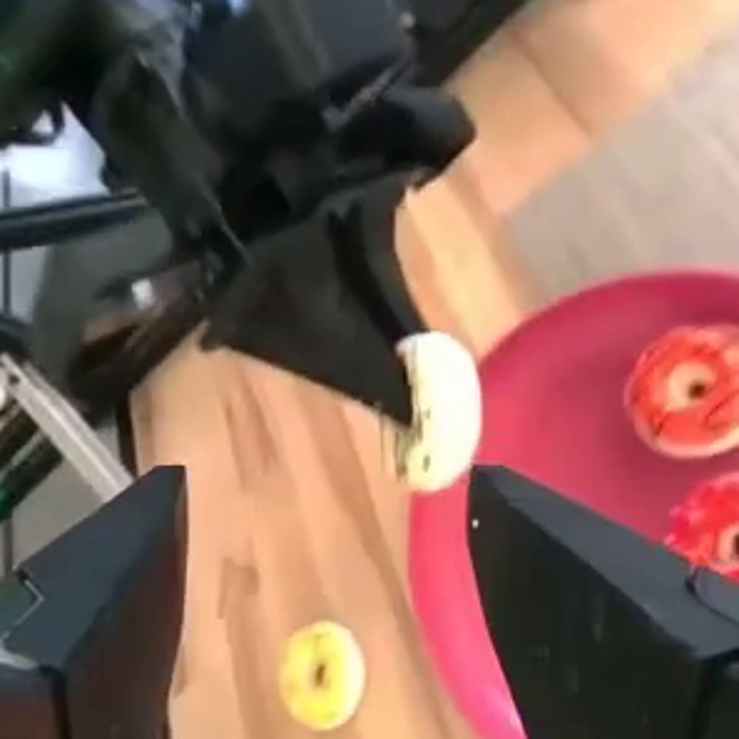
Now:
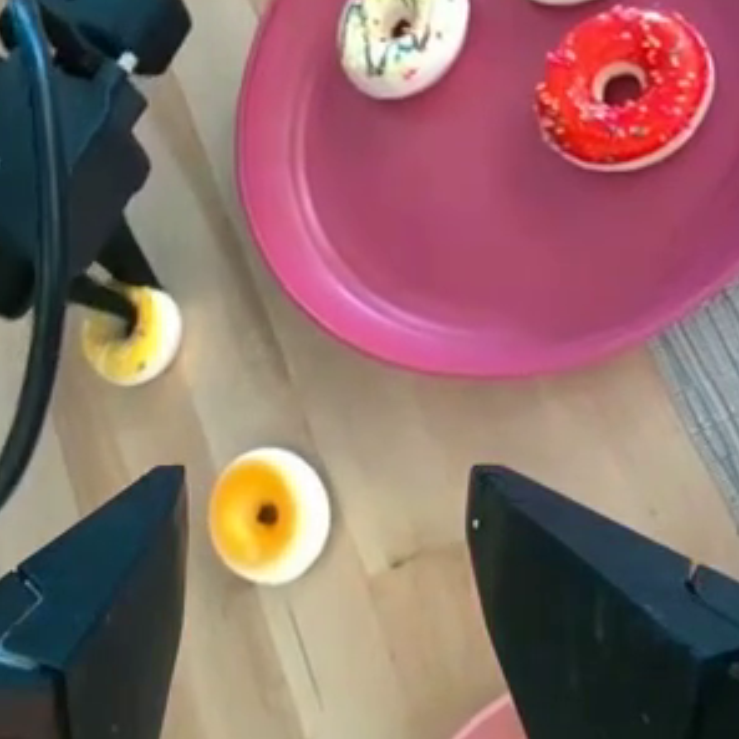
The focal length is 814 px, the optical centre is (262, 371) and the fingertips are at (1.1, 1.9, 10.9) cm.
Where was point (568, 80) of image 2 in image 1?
[694, 538]
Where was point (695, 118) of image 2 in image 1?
out of view
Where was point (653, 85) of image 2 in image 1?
out of view
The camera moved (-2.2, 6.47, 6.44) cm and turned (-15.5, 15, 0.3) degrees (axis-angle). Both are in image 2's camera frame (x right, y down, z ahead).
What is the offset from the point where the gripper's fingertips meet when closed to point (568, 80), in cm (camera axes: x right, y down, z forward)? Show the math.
Same point in image 1: (694, 538)
Lens distortion: small
With the camera's turn undone = (694, 538) rotated by (15.5, -15, -0.3) degrees = (444, 308)
Disparity in y = 308 − 80 = 228 px
Pixels from centre = 308 − 371 = -63 px
Depth = (focal length × move down − pixels from centre × move ahead) ÷ disparity = (814 × 6.47 − (-63) × 6.44) ÷ 228 = (5266.58 − (-405.72)) ÷ 228 = 5672.3 ÷ 228 = 24.9 cm
Right of the camera = (x − centre x) × depth ÷ focal length = (568 − 262) × 24.9 ÷ 814 = 9.4 cm
Down from the camera = (y − centre y) × depth ÷ focal length = (80 − 371) × 24.9 ÷ 814 = -8.9 cm
Offset = (right, down, depth) − fingertips = (9.4, -8.9, 24.9) − (1.1, 1.9, 10.9) = (8.3, -10.8, 14.0) cm
Between the fingers? no
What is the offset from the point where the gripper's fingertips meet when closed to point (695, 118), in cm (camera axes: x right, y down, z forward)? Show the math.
Same point in image 1: out of view, so can't triangulate
Depth by eye ≈ 23.0 cm
Right of the camera ≈ 12.4 cm
Down from the camera ≈ -7.2 cm
Offset = (right, down, depth) − fingertips = (12.4, -7.2, 23.0) − (1.1, 1.9, 10.9) = (11.3, -9.1, 12.1) cm
Between the fingers? no
